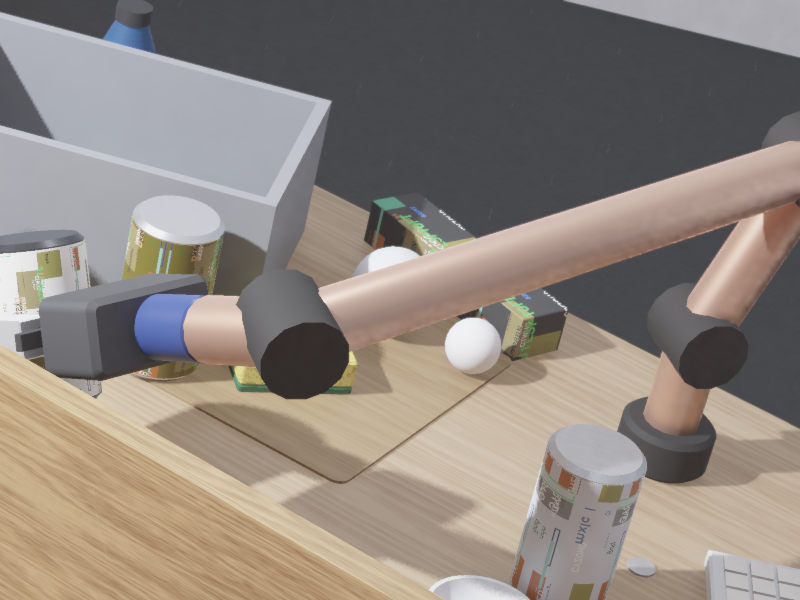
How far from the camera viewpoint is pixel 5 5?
4.23 metres

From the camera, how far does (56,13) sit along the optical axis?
13.921 feet

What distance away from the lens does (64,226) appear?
1783 mm

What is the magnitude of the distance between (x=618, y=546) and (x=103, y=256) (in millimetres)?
471

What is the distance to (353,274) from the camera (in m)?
1.85

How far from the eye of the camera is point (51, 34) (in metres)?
1.92

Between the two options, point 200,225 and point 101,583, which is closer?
point 101,583

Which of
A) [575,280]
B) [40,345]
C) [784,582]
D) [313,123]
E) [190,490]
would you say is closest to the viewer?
[190,490]

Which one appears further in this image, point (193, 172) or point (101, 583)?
point (193, 172)

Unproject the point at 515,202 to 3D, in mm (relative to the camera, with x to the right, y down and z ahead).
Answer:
(192, -162, 3971)

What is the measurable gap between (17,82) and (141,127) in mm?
108

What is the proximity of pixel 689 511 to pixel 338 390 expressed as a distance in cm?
27.1

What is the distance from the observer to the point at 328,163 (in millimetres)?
3954

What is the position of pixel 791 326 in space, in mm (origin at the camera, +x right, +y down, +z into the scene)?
(620, 42, 3793)

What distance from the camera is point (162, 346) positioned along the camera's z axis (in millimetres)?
1456

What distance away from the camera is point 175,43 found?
423.7 centimetres

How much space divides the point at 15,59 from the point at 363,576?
896 mm
